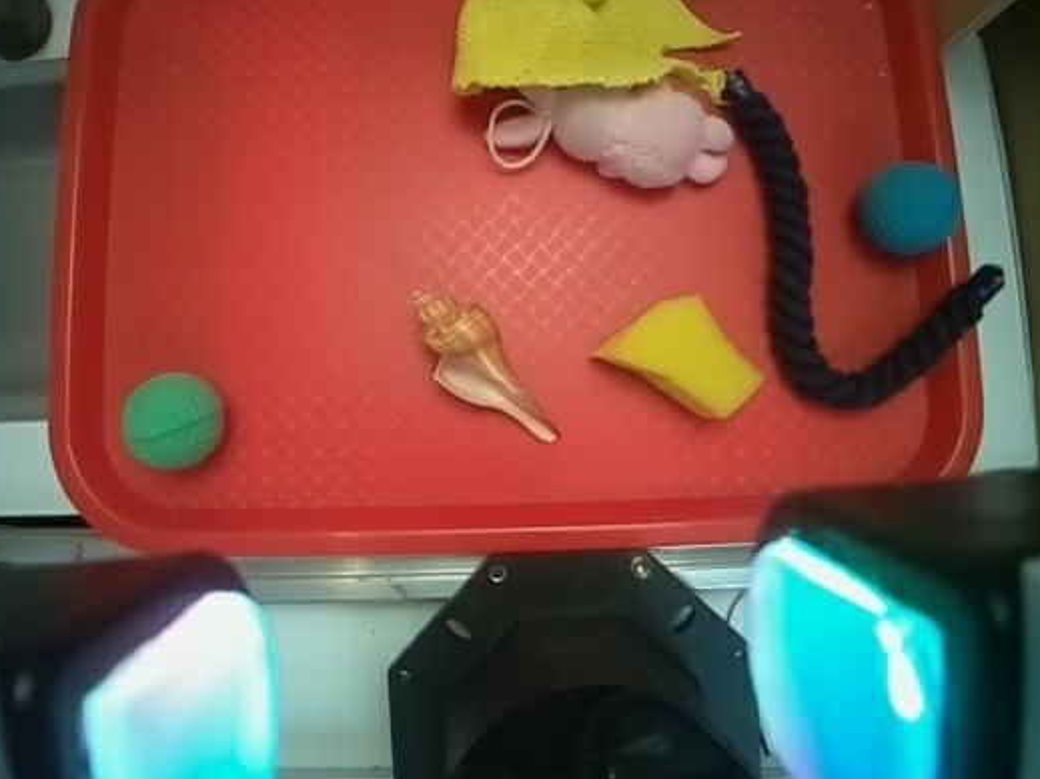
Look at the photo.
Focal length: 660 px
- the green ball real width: 38 mm.
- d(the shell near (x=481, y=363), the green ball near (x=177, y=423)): 124 mm.
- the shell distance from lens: 273 mm.
